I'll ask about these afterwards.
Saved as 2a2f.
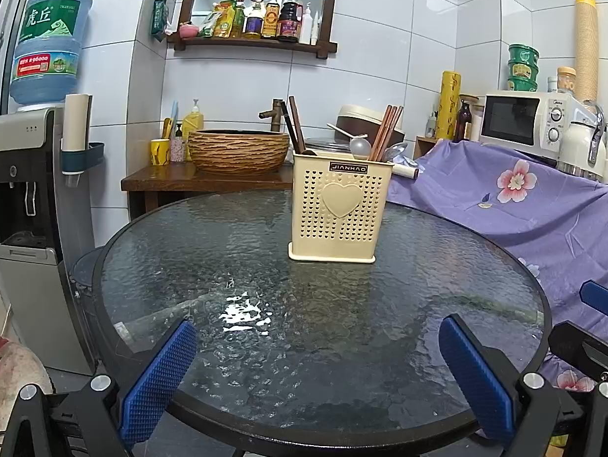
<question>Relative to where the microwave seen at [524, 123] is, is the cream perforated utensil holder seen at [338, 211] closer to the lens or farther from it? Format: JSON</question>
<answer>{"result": "closer"}</answer>
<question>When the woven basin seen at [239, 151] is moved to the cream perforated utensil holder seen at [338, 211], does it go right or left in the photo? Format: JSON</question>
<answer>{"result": "right"}</answer>
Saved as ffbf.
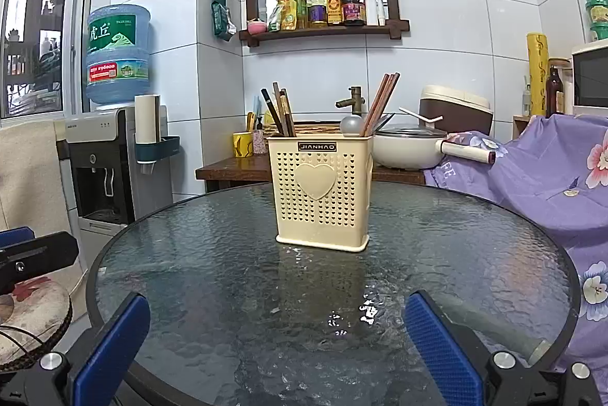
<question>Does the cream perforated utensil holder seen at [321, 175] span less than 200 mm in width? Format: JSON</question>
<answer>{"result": true}</answer>
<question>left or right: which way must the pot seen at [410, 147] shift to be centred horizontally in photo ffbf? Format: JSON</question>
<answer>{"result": "left"}</answer>
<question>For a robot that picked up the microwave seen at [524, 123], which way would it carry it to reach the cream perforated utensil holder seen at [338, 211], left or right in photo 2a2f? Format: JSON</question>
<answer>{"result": "left"}</answer>
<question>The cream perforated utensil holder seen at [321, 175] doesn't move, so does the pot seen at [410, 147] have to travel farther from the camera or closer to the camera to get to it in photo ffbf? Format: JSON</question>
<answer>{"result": "closer"}</answer>
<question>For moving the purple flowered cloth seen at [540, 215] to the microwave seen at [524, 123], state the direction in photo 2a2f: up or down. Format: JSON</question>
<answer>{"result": "up"}</answer>
